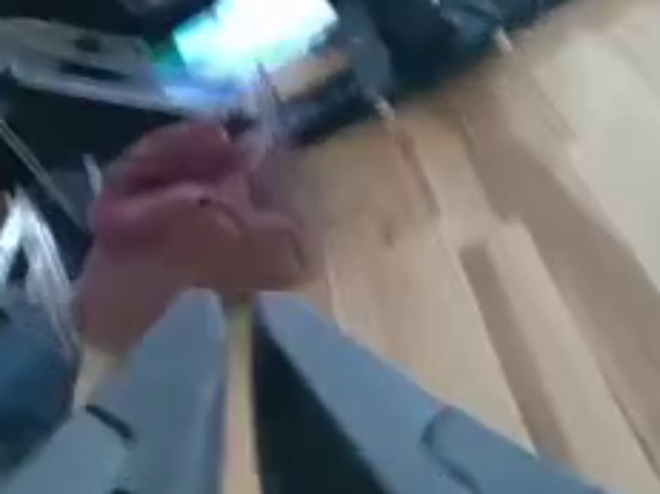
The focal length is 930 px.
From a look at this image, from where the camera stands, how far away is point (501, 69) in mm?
732

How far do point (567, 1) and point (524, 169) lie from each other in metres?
0.20

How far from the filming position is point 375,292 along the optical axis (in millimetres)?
618

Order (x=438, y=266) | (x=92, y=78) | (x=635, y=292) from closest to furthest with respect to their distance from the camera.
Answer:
1. (x=635, y=292)
2. (x=438, y=266)
3. (x=92, y=78)

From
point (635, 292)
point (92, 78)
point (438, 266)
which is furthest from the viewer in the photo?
point (92, 78)

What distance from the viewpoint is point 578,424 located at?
18.59 inches

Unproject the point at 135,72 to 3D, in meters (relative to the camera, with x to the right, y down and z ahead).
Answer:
(-0.189, -0.169, 0.873)

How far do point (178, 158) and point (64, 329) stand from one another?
0.17 meters

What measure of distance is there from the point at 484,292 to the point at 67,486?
0.52 metres

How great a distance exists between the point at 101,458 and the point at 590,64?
657 millimetres

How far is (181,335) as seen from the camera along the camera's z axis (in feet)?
0.31

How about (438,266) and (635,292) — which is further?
(438,266)

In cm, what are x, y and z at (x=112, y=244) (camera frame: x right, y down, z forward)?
(-16.9, -0.2, 70.3)

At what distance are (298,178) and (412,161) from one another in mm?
113

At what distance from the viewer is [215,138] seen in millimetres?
712

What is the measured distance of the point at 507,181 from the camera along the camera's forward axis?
0.63m

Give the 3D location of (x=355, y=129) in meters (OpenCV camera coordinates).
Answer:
(0.019, -0.099, 0.785)

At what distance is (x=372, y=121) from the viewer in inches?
30.62

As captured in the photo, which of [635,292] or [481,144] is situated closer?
[635,292]

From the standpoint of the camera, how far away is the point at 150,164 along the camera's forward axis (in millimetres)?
726

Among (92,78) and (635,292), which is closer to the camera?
(635,292)

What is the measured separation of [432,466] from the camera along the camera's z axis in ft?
0.23

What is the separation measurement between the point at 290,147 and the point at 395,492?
75.6 centimetres
